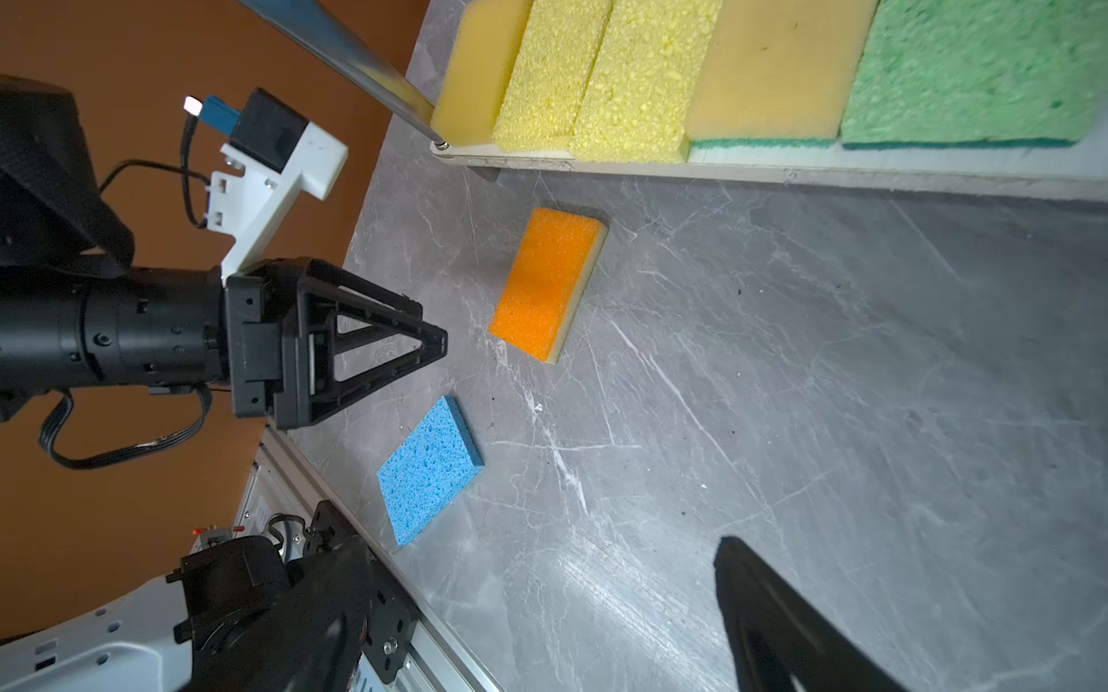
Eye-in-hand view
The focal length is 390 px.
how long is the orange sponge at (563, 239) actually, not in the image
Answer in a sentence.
Measured along its longest side, the orange sponge at (563, 239) is about 0.113 metres.

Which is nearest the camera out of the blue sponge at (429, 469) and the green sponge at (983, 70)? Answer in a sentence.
Of the blue sponge at (429, 469) and the green sponge at (983, 70), the camera is closer to the green sponge.

